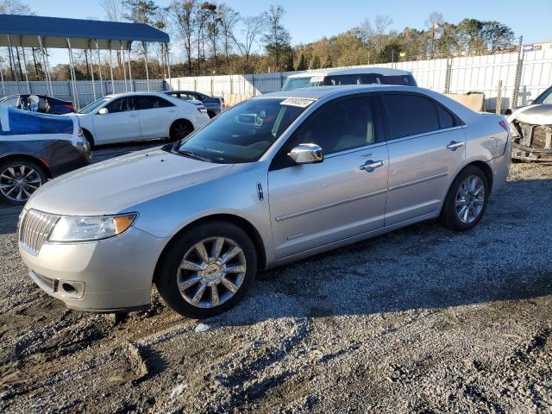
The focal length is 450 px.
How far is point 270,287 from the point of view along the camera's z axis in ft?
12.9

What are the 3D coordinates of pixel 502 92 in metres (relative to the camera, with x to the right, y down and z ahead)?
(9.40, -4.75, 18.72)

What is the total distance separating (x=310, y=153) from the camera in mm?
3623

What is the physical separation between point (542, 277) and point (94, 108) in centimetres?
1201

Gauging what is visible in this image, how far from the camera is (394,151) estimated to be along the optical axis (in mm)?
4363

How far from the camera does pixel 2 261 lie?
4.70 meters

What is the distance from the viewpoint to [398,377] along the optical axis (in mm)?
2727

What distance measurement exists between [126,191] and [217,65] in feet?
190

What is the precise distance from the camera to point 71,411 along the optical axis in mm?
2508

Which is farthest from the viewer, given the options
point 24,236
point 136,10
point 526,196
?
point 136,10

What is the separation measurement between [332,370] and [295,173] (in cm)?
161

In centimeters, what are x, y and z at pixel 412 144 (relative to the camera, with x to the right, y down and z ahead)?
(137, -63, 451)

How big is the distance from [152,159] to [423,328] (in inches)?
107

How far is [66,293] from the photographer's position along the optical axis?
3143 millimetres

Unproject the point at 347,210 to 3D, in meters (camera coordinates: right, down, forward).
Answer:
(0.64, 0.04, 4.08)

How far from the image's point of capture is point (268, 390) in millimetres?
2641

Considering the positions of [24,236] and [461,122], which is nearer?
[24,236]

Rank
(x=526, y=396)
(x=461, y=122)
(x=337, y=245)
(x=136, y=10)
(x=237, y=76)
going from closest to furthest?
(x=526, y=396), (x=337, y=245), (x=461, y=122), (x=237, y=76), (x=136, y=10)

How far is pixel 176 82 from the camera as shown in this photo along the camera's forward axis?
132ft

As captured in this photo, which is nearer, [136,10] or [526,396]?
[526,396]

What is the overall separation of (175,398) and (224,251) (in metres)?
1.19

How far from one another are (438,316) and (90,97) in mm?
36789
